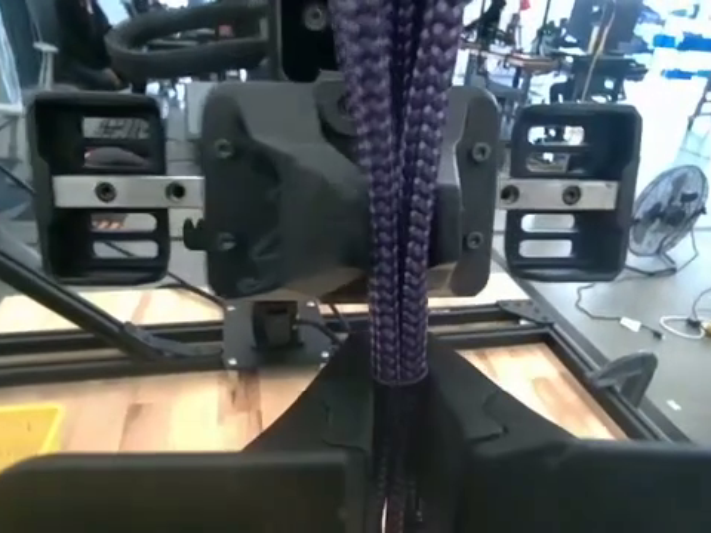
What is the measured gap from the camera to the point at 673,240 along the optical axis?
2.96 meters

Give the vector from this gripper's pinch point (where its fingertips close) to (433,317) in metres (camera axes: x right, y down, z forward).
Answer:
(0.099, 0.051, 0.555)

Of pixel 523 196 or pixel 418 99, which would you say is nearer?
pixel 418 99

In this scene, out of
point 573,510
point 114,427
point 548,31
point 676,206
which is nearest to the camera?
point 573,510

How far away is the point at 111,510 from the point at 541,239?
0.16 m

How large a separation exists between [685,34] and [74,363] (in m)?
5.63

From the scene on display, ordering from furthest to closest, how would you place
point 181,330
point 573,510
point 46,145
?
1. point 181,330
2. point 46,145
3. point 573,510

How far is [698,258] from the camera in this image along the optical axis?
3.12 metres

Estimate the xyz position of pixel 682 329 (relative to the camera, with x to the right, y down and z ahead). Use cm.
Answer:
(160.6, 31.0, 238.4)

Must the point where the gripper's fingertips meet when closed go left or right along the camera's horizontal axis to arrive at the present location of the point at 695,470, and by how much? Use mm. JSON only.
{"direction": "right", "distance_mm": 18}

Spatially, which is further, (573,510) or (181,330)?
(181,330)

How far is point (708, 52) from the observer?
14.853ft

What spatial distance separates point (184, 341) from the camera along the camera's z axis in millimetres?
590

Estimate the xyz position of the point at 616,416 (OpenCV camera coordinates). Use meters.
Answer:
(0.294, 0.170, 0.544)

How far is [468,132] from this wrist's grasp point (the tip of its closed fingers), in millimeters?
68

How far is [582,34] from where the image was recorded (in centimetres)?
424.9

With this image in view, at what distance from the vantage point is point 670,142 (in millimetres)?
4570

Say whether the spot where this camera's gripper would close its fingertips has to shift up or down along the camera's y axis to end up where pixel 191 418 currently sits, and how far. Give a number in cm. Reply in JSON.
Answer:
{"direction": "down", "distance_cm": 13.9}

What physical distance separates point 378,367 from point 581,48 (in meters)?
5.05

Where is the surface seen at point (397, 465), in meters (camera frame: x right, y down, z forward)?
(0.008, 0.036, 0.087)

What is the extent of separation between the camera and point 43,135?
14.5 centimetres

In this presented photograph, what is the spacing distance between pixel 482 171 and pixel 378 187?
72mm

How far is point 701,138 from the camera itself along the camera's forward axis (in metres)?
4.71

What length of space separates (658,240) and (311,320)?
3.03 metres

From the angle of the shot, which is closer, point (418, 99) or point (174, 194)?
point (418, 99)

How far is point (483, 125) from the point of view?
0.456 feet
